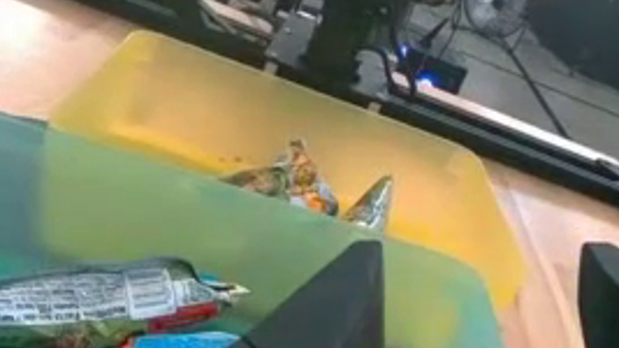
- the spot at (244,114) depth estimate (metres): 0.542
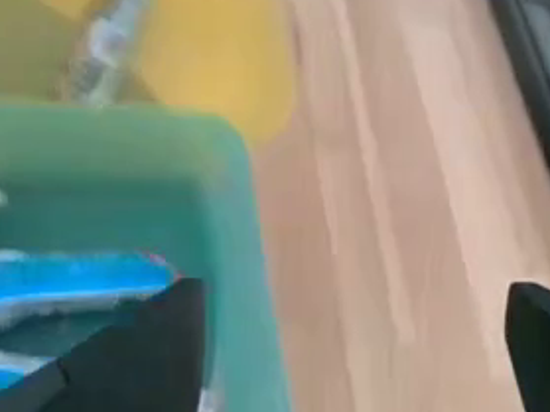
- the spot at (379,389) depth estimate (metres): 0.347
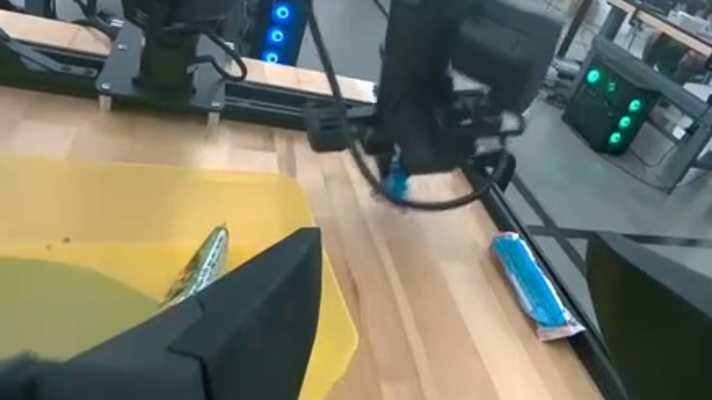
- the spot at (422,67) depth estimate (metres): 0.414
